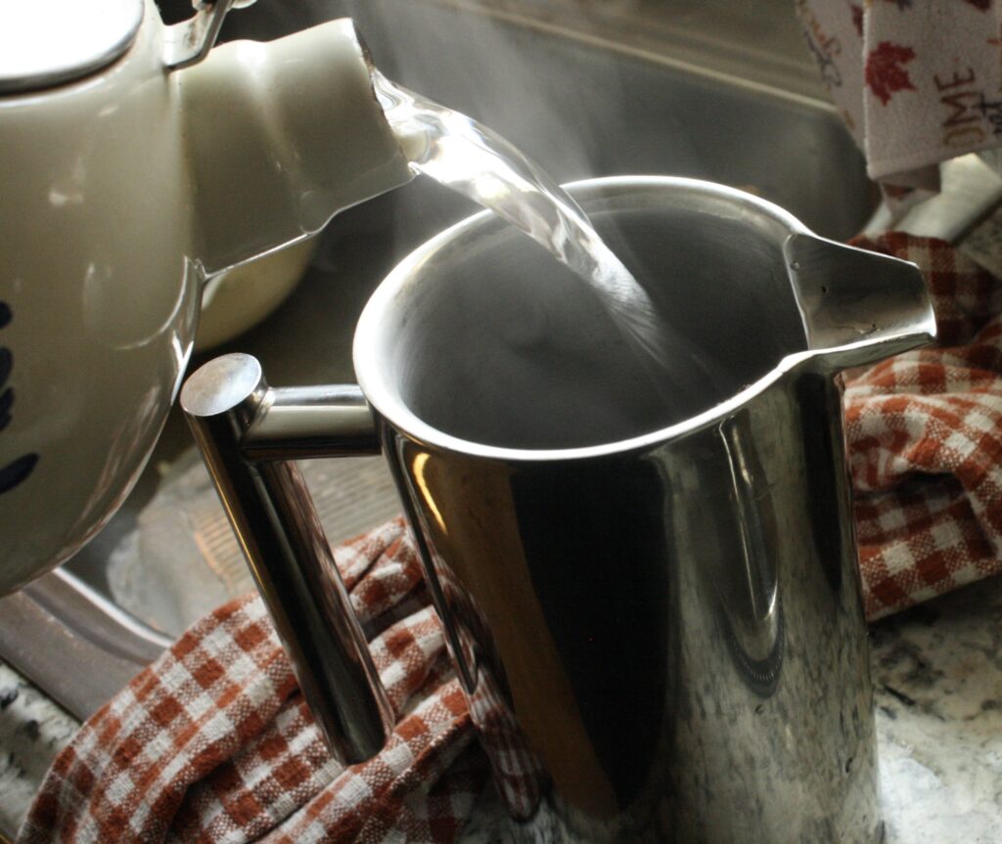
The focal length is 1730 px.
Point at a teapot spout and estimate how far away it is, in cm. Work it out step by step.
Pixel: (283, 141)
Edge pixels: (199, 259), (355, 31)
Apparent size = √((355 − 199)² + (259 − 31)²) = 276 px
Actual size ≈ 6.5 cm
Depth = focal length × actual size ÷ apparent size = 1730 × 6.5 ÷ 276 = 40.7 cm
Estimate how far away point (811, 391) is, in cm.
40.7
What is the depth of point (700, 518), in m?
0.402
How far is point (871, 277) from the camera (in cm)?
42.3
